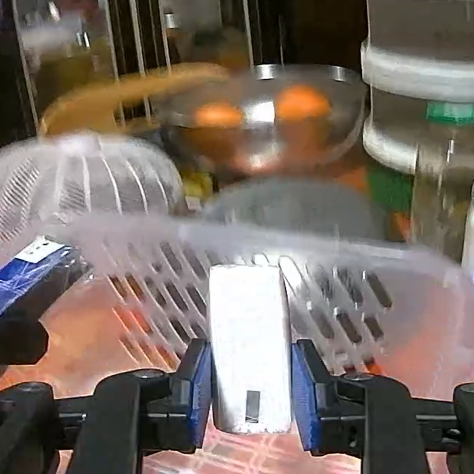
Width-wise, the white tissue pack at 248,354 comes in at 0.019 m.
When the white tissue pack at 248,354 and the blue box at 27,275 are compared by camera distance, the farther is the blue box.
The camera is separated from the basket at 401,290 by 0.272 m.
